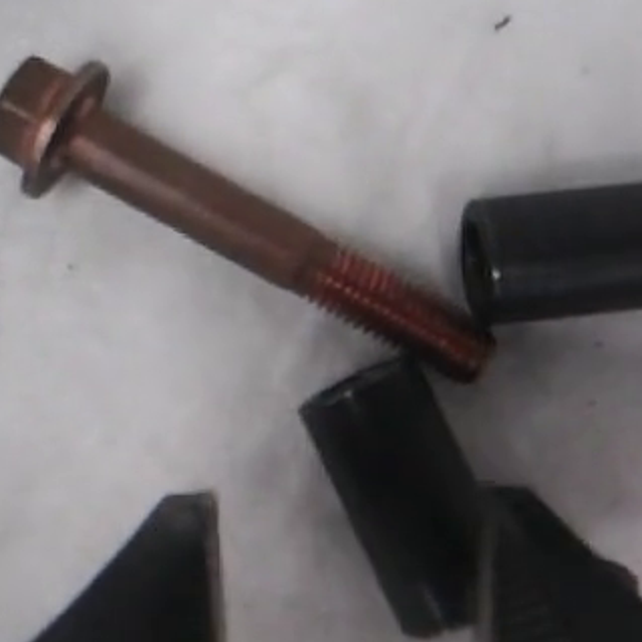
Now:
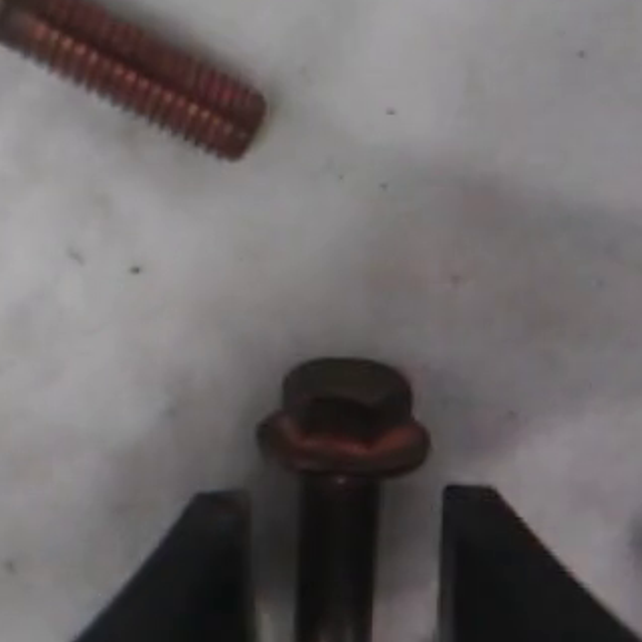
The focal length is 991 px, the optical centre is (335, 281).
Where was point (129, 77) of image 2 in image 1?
[393, 317]
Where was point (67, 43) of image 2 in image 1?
[346, 291]
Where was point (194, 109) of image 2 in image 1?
[442, 342]
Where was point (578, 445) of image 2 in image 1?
out of view
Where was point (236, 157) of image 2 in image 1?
[468, 381]
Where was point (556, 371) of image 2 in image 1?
out of view
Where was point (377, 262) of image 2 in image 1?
[588, 469]
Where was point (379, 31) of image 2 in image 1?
hidden
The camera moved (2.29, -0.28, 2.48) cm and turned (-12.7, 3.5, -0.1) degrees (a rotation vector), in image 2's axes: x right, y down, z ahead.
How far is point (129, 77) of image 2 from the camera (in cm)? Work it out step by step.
Match in image 1: (393, 317)
Lens distortion: small
Without the rotation = (393, 317) rotated by (12.7, -3.5, 0.1) degrees = (333, 95)
Disparity in x = 333 - 129 = 204 px
Pixels from centre = 333 - 335 = -2 px
Depth = (focal length · move right - pixels from centre · move ahead) / disparity = (991 · 2.29 - (-2) · 2.48) / 204 = (2269.39 - (-4.96)) / 204 = 2274.35 / 204 = 11.1 cm
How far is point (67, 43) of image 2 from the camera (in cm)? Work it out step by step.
Match in image 1: (346, 291)
Lens distortion: small
Without the rotation = (346, 291) rotated by (12.7, -3.5, 0.1) degrees = (285, 68)
Disparity in x = 285 - 67 = 218 px
Pixels from centre = 285 - 335 = -50 px
Depth = (focal length · move right - pixels from centre · move ahead) / disparity = (991 · 2.29 - (-50) · 2.48) / 218 = (2269.39 - (-124)) / 218 = 2393.39 / 218 = 11.0 cm
